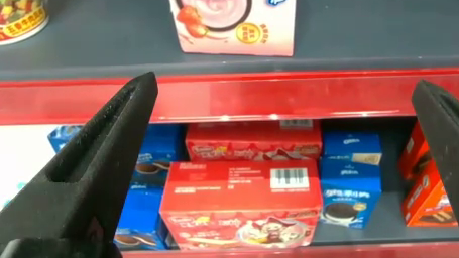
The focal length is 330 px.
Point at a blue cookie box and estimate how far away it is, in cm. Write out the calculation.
Position in the image: (349, 146)
Endpoints: (324, 146), (381, 149)
Size in pixels = √((381 - 324)² + (149 - 146)²) = 57 px
True size ≈ 8.7 cm
Distance from the camera = focal length · true size / size in pixels = 330 · 8.7 / 57 = 50.4 cm
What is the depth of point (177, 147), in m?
0.530
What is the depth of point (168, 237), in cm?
55.1
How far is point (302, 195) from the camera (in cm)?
46.9
